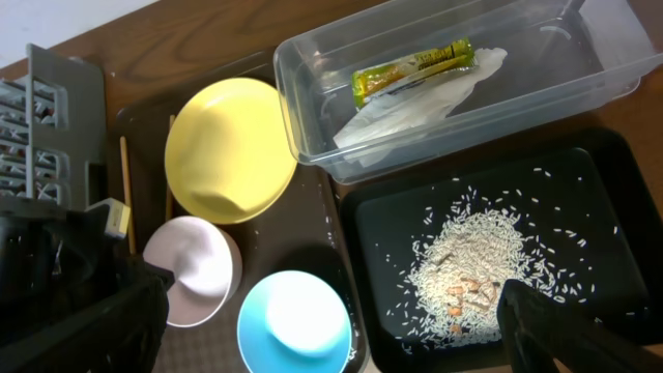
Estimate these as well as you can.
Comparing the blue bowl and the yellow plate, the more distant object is the yellow plate.
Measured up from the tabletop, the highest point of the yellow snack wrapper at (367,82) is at 0.029 m.
